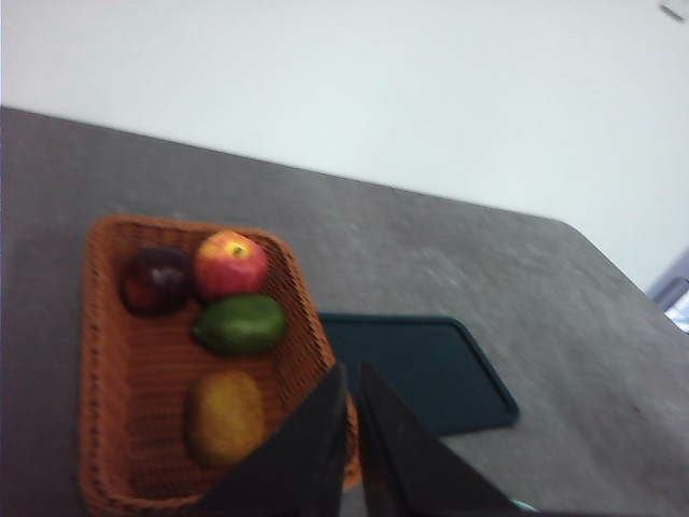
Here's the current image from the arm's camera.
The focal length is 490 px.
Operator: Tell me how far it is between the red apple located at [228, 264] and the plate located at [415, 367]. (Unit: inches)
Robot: 9.6 in.
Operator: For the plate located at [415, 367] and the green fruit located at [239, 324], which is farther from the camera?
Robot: The plate.
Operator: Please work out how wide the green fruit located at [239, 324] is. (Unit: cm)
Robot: 5.3 cm.
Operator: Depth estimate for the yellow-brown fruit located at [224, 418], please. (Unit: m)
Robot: 0.353 m.
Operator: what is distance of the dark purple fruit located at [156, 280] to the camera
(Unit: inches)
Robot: 16.8 in.
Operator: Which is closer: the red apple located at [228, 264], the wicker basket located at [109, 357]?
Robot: The wicker basket.
